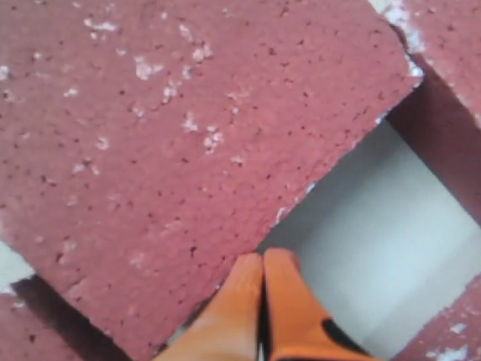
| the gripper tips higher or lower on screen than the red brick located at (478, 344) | Higher. |
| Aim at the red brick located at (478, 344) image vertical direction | Down. |
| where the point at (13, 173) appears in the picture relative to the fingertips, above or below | Above. |
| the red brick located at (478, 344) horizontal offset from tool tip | Right 3 in. |
